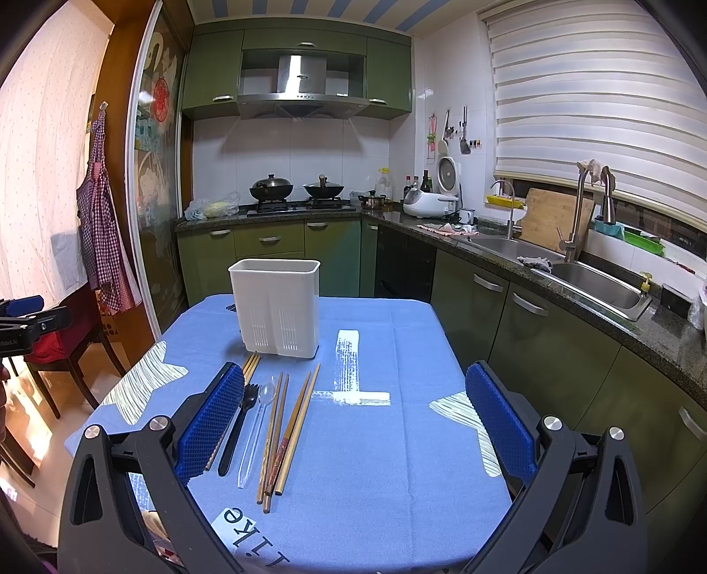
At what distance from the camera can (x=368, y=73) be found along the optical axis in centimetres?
158.5

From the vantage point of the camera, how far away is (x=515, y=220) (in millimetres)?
1172

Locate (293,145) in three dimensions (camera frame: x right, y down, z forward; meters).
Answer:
(-0.484, -1.216, 2.004)

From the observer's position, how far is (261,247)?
1.717 m

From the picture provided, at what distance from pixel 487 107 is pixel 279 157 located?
1.618 meters

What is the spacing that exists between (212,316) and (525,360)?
0.865 m

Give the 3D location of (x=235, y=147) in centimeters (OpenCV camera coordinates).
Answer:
(-94.7, -117.4, 185.7)

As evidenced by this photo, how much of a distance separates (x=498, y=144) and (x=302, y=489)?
1.806 meters

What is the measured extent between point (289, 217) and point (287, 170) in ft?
2.148

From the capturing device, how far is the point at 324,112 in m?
1.817

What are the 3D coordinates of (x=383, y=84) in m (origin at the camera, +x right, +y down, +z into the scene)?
(0.247, -1.599, 1.650)

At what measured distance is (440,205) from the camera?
5.011 feet

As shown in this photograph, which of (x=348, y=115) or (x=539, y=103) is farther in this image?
(x=348, y=115)

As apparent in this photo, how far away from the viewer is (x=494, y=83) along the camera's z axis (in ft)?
3.758

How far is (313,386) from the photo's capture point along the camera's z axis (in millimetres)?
391

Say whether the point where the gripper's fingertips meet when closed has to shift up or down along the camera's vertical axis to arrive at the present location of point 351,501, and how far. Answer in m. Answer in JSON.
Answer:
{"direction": "down", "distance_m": 0.183}

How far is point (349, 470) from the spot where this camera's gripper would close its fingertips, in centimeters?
21.1

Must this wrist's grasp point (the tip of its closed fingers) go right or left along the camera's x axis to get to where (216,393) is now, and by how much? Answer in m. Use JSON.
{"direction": "left", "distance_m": 0.049}

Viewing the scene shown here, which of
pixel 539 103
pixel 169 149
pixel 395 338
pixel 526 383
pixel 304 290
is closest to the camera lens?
pixel 304 290

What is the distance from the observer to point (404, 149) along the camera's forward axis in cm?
201.9

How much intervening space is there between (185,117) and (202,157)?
0.403m

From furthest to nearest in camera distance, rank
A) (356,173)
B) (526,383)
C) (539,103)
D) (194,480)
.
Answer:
(356,173) → (539,103) → (526,383) → (194,480)

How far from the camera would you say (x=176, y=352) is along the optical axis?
0.443m

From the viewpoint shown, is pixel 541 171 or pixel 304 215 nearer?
pixel 541 171

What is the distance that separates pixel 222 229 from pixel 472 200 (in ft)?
5.228

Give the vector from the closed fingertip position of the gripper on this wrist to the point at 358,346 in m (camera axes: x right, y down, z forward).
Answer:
(0.011, 0.066, 0.366)

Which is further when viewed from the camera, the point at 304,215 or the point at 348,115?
the point at 348,115
